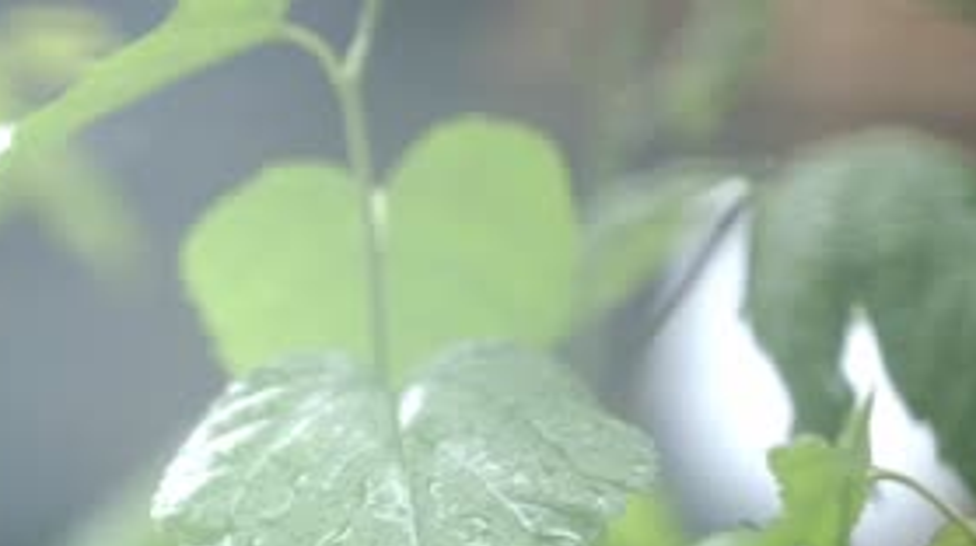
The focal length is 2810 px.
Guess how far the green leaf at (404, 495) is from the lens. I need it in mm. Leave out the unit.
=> 425
